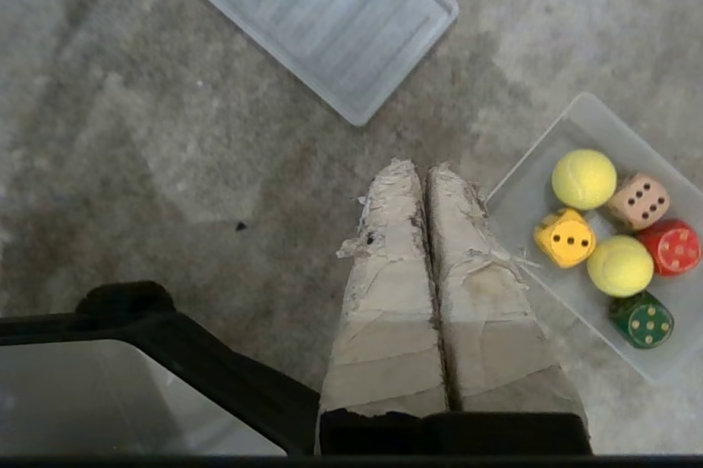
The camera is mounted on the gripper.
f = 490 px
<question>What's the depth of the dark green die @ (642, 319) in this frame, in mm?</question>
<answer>The camera is 510mm from the dark green die @ (642, 319).</answer>
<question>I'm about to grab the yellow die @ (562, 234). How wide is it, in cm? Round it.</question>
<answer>6cm wide.</answer>
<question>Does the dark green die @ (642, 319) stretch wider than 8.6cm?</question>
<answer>No.</answer>
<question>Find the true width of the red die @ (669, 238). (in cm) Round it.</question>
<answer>5cm</answer>
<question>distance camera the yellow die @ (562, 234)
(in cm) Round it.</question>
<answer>That's 51cm.</answer>
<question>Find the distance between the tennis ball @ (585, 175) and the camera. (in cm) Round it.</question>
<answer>Looks like 50cm.</answer>
